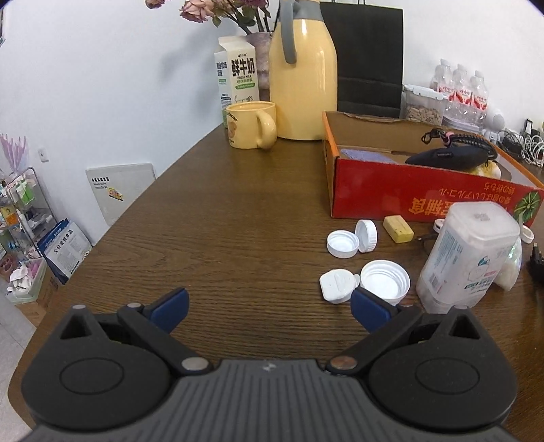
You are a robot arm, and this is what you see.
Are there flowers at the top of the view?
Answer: Yes, there are some pinkish flowers at the top.
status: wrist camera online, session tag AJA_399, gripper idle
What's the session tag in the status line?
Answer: AJA_399
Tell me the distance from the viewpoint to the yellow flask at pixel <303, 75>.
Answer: Estimated at 40.4 centimeters.
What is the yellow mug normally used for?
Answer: holding drinks
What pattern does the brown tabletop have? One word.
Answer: woodgrain
